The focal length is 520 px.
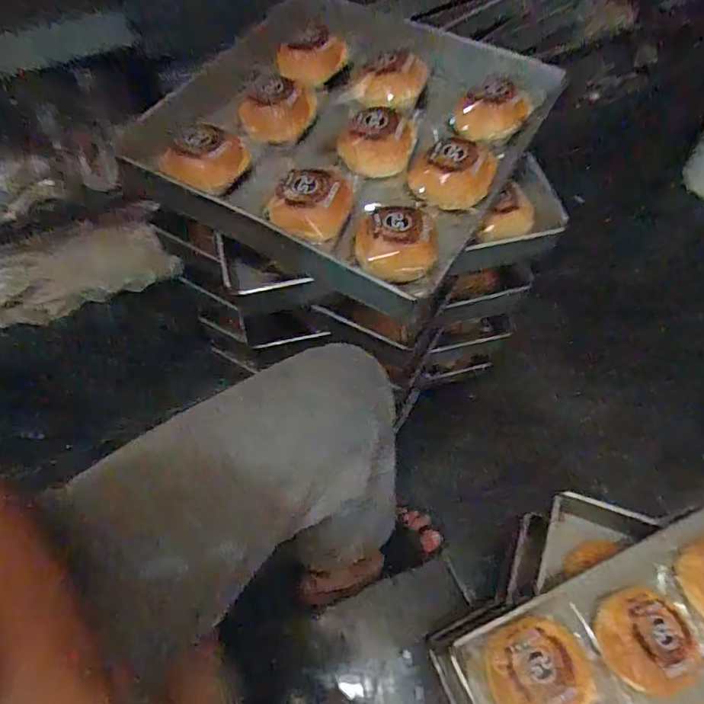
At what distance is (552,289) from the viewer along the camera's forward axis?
109.8cm

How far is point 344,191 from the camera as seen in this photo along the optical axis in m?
0.570

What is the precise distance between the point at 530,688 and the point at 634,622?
123 mm

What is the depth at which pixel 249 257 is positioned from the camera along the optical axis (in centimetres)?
62.3

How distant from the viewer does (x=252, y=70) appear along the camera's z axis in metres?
0.704

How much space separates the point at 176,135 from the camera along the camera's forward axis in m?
0.635

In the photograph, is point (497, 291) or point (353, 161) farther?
point (497, 291)

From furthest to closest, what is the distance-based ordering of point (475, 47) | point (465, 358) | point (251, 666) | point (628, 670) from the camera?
point (465, 358)
point (251, 666)
point (475, 47)
point (628, 670)

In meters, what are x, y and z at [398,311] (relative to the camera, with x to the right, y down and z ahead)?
(0.054, -0.047, 0.604)

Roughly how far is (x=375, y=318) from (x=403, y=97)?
0.940ft

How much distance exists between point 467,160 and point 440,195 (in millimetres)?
51

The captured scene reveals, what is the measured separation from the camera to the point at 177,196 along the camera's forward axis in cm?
60.8

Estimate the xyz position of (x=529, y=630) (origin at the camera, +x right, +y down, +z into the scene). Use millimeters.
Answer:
(182, 286, 533)

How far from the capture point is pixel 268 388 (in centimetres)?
49.0

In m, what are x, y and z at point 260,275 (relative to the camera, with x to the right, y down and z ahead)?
(-0.114, -0.095, 0.643)

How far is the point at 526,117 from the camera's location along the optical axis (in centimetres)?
64.1

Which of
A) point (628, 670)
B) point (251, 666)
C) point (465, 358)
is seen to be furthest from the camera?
point (465, 358)

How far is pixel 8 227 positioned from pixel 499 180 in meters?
0.958

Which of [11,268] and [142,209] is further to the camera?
[11,268]

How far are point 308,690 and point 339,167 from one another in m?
0.757

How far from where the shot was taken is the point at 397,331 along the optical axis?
0.626m

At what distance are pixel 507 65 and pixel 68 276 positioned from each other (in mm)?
934

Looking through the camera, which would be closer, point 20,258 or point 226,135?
point 226,135
